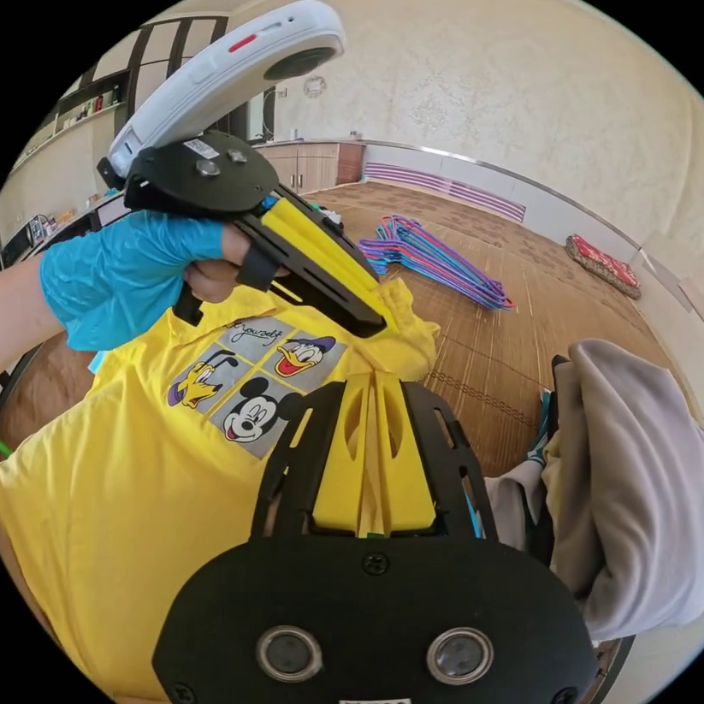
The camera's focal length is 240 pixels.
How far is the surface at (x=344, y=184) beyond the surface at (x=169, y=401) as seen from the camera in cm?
131.5
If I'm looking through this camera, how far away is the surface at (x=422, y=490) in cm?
6.0
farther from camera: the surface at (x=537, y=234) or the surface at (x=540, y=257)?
surface at (x=537, y=234)
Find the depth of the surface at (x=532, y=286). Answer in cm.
60.6
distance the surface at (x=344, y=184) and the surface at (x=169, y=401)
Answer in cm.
185.9
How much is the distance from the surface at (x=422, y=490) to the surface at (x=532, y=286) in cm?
81.0
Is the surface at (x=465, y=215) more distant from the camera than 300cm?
No.
